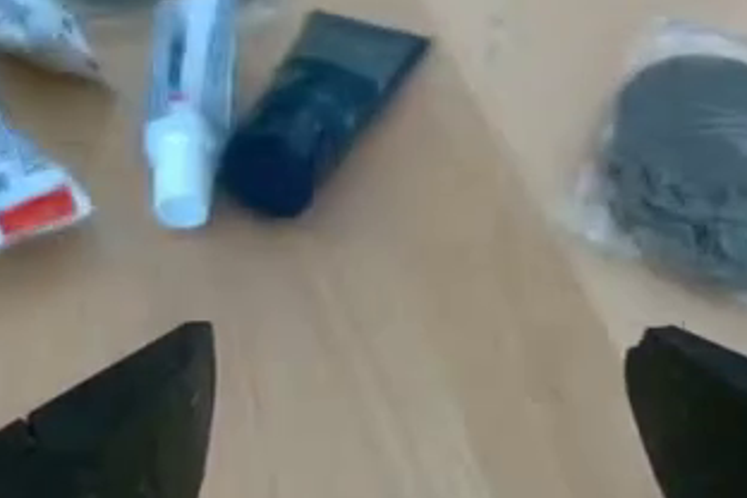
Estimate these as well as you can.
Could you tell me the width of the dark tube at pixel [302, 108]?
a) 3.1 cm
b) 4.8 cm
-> a) 3.1 cm
